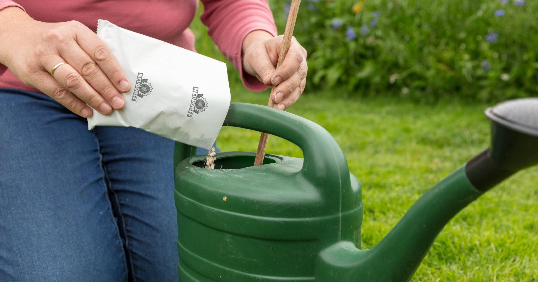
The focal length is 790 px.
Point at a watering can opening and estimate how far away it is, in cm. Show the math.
Pixel: (234, 160)
Endpoints: (190, 162), (282, 158)
Span in pixels = √((282 − 190)² + (162 − 158)²) = 92 px
True span ≈ 11.3 cm
Distance = focal length × true span ÷ span in pixels = 790 × 11.3 ÷ 92 = 97.0 cm
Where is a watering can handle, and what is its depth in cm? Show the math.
Pixel: (300, 136)
Endpoints: (231, 103), (348, 175)
Span in pixels = √((348 − 231)² + (175 − 103)²) = 137 px
True span ≈ 14.5 cm
Distance = focal length × true span ÷ span in pixels = 790 × 14.5 ÷ 137 = 83.6 cm
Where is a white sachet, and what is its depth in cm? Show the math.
Pixel: (166, 88)
Endpoints: (97, 35), (221, 126)
Span in pixels = √((221 − 97)² + (126 − 35)²) = 154 px
True span ≈ 16.9 cm
Distance = focal length × true span ÷ span in pixels = 790 × 16.9 ÷ 154 = 86.7 cm
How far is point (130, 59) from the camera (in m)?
0.862
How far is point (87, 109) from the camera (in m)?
0.892
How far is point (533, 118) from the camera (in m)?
0.662
